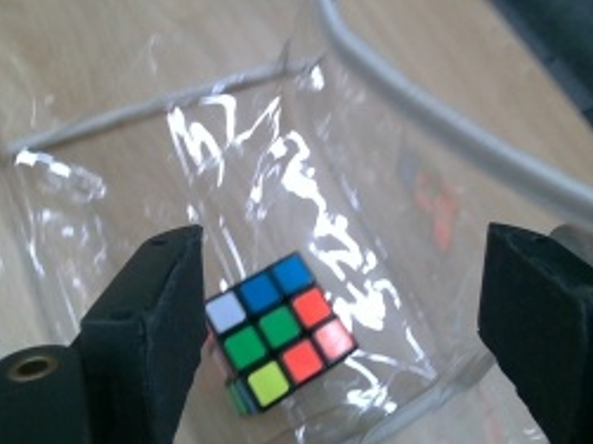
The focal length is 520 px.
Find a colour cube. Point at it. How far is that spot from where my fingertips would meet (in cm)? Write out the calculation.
Where the fingertips would meet: at (342, 254), depth ≈ 11.2 cm
Colour cube: at (282, 336), depth ≈ 23.6 cm
Forward = object depth − fingertip depth = 23.6 − 11.2 = 12.4 cm
Right of the fingertips ≈ -1.8 cm
Down from the fingertips ≈ 4.5 cm
Distance = √(forward² + right² + down²) = √(12.4² + (-1.8)² + 4.5²) = 13.3 cm
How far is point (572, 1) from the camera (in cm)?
139.5
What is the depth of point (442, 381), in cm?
29.8
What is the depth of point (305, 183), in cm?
33.3
